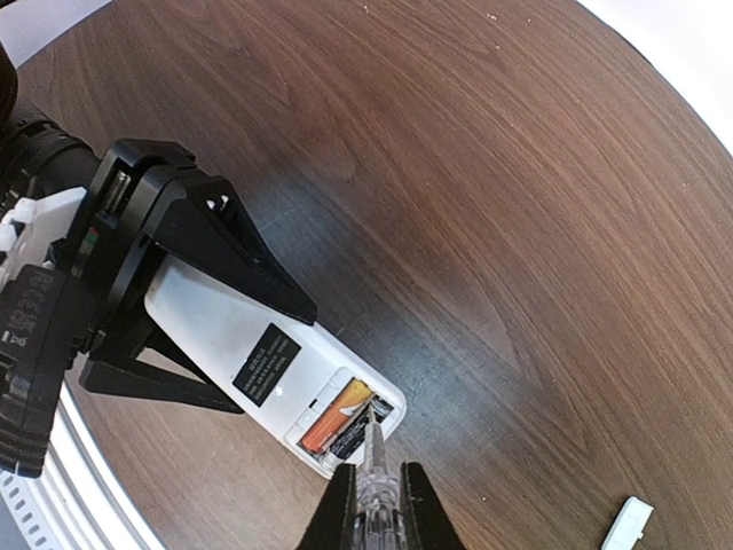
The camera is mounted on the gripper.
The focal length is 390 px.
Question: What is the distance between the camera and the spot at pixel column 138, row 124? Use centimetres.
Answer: 28.5 cm.

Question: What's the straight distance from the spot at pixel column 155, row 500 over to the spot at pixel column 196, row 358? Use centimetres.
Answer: 13.7 cm.

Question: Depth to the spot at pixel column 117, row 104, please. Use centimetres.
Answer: 29.2 cm.

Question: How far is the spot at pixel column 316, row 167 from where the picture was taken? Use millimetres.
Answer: 280 mm.

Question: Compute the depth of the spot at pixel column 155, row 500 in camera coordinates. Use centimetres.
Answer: 20.2 cm.

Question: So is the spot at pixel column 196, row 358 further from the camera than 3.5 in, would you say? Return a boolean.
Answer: True

